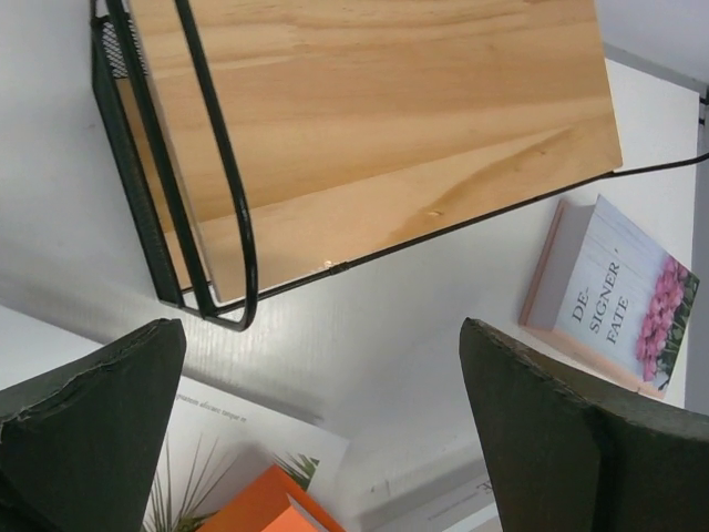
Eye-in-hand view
For this image, determine the depth of point 437,22. I need it in meters. Digits only. 0.246
Answer this for the image: point 134,57 closer to the camera than point 553,130? Yes or no? yes
Say the depth of point 487,197. I need it in meters. Digits only. 0.267
Which is farther from the spot the photo was taken from, point 522,286 or point 57,222? point 522,286
Depth estimate for point 495,310, please. I need it in meters. Digits only. 0.506
Next, the distance between point 437,22 and point 495,310. I need it in meters. Digits only. 0.328
